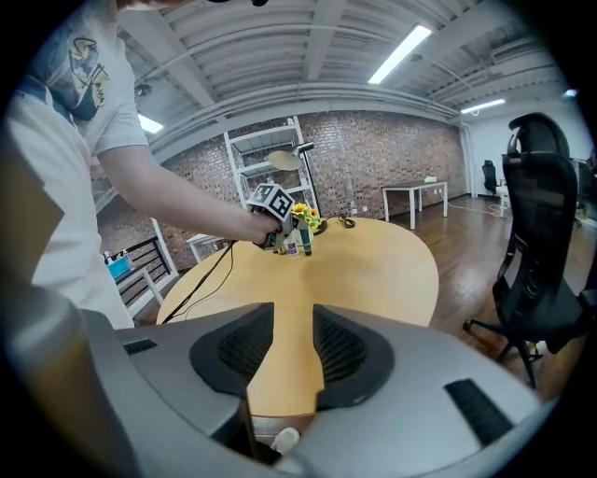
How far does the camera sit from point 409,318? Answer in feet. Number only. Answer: 0.5
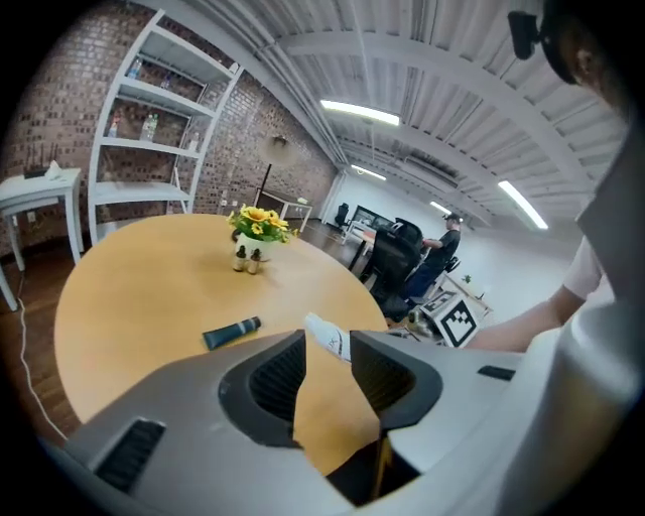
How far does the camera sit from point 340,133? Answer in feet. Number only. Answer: 12.1
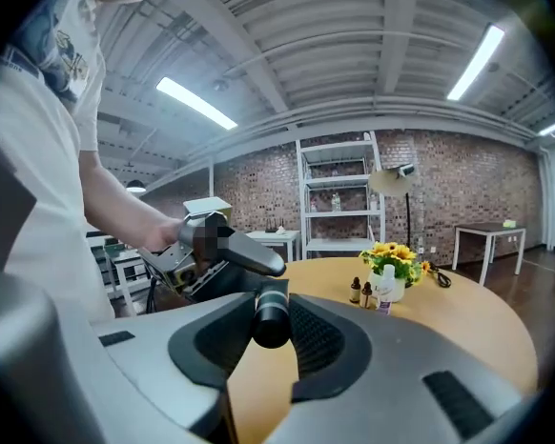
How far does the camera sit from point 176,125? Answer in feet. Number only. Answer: 6.9
